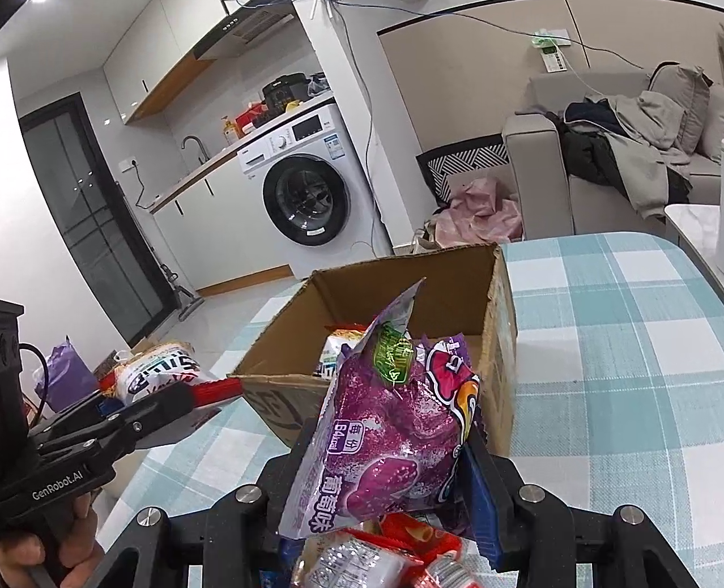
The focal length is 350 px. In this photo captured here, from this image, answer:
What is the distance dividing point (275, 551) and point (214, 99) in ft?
11.774

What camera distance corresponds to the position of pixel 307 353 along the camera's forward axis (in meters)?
0.351

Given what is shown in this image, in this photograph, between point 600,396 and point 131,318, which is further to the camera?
point 131,318

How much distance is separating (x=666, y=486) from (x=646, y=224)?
56.20 inches

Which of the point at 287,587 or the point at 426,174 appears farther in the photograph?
the point at 426,174

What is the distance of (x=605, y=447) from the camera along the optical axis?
0.194 m

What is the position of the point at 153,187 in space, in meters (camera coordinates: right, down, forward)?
(-2.030, -1.100, 2.855)

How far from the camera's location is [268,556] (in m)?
0.058

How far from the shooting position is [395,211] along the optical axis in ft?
6.165

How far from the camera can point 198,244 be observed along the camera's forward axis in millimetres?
2746

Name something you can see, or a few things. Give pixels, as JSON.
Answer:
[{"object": "clear-wrapped white pkt", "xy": [350, 580]}]

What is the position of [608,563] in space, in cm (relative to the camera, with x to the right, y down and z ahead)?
(5.6, 6.0, 4.6)

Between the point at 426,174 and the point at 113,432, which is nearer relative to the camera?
the point at 113,432

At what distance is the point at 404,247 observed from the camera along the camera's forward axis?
1926 mm

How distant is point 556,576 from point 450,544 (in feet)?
0.551

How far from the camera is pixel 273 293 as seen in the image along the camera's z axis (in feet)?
7.878

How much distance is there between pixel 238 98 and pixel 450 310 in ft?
10.452

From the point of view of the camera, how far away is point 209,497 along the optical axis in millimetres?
298
